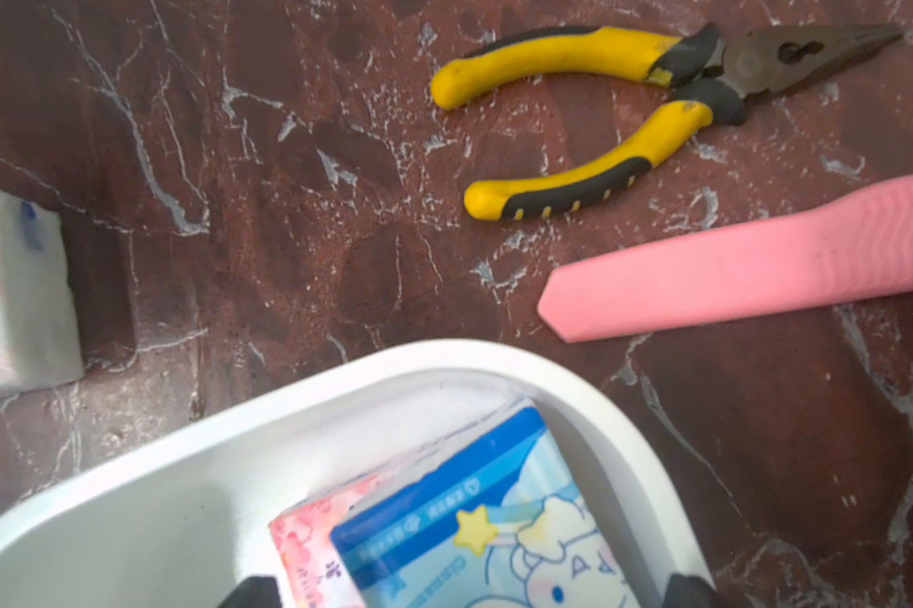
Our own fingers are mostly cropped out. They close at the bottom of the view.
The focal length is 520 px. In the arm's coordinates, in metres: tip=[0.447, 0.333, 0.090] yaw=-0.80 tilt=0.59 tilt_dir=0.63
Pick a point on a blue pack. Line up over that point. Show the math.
Blue pack: at (512, 595)
Spot straight below the gripper: (467, 575)
Gap right in the image ~ 0.010 m
Gap up in the image ~ -0.004 m
Image right, in the arm's axes = (cos(yaw), sin(yaw)) = (cos(-0.80), sin(-0.80)) = (0.697, -0.717)
Image up, in the arm's axes = (-sin(yaw), cos(yaw)) = (0.717, 0.697)
Move = gap right * image right + gap up * image up = 0.010 * (0.697, -0.717) + (-0.004) * (0.717, 0.697) = (0.004, -0.010) m
Goal = tip + move = (0.447, 0.333) + (0.004, -0.010) = (0.451, 0.323) m
Distance to move = sqrt(0.004**2 + (-0.010)**2) = 0.011 m
Lined up before moving (within 0.02 m)? 0.011 < 0.02, so yes
